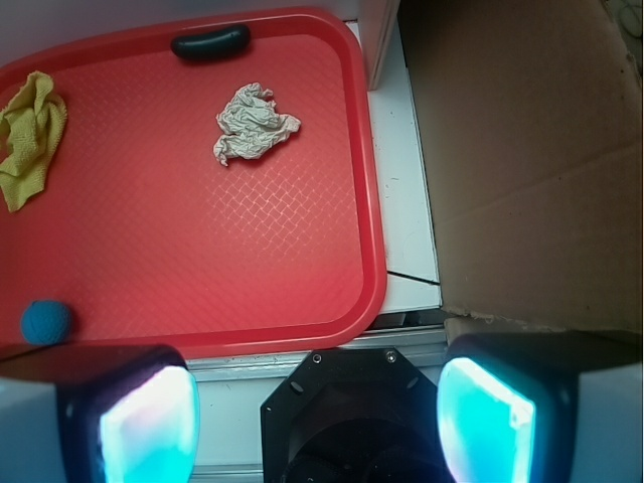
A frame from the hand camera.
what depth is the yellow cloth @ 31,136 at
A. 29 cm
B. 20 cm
A
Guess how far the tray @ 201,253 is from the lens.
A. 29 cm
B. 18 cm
A
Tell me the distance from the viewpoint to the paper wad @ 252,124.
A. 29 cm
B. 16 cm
A
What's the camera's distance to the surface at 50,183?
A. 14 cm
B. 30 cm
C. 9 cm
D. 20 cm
B
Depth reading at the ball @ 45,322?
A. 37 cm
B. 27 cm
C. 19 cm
B
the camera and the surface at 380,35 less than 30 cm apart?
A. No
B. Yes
B
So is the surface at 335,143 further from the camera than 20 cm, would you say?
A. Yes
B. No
A
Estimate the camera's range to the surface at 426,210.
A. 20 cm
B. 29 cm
B
